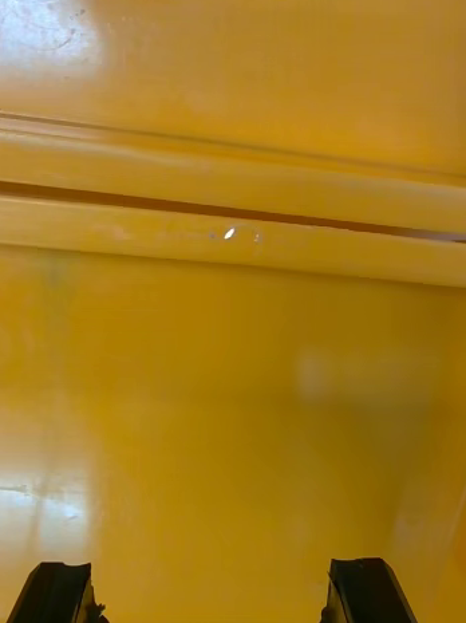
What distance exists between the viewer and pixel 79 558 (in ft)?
0.90

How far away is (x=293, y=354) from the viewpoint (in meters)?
0.25

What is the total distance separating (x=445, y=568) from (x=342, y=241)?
23.0 centimetres

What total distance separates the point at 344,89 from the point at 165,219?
10.7 centimetres

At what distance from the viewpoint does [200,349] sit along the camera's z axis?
9.71 inches

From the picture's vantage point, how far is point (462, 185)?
0.23m

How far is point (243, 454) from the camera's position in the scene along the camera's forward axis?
26.7 cm

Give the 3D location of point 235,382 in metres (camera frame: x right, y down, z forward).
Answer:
(0.001, 0.034, 0.254)

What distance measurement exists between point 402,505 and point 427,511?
0.63 inches

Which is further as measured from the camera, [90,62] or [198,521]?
[198,521]

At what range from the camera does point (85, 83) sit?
0.21 m

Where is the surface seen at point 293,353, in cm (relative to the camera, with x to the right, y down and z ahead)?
(2.9, 2.0, 25.2)

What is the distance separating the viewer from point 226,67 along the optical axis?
0.699ft

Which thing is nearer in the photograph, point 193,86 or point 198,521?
point 193,86

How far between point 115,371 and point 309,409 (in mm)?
97

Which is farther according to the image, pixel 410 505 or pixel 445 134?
pixel 410 505

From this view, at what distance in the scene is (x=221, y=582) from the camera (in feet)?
0.95

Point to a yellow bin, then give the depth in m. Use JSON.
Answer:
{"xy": [232, 385], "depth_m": 0.254}
